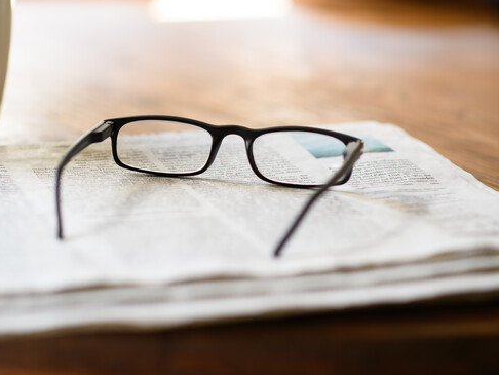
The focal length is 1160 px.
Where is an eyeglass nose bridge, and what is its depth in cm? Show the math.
Pixel: (227, 133)
Opposite edges: (212, 140), (252, 147)
Apparent size = √((252 - 212)² + (147 - 140)²) = 41 px
Physical size ≈ 2.0 cm
Depth = focal length × physical size / apparent size = 1160 × 2.0 / 41 = 56.6 cm
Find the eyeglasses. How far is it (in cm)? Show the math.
Pixel: (203, 147)
Opposite edges: (71, 147), (354, 162)
Apparent size = √((354 - 71)² + (162 - 147)²) = 283 px
Physical size ≈ 14.2 cm
Depth = focal length × physical size / apparent size = 1160 × 14.2 / 283 = 58.2 cm
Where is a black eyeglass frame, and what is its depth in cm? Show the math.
Pixel: (216, 143)
Opposite edges: (68, 152), (357, 158)
Apparent size = √((357 - 68)² + (158 - 152)²) = 289 px
Physical size ≈ 13.9 cm
Depth = focal length × physical size / apparent size = 1160 × 13.9 / 289 = 55.8 cm
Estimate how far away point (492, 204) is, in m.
0.52
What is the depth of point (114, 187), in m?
0.54
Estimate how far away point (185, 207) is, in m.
0.52
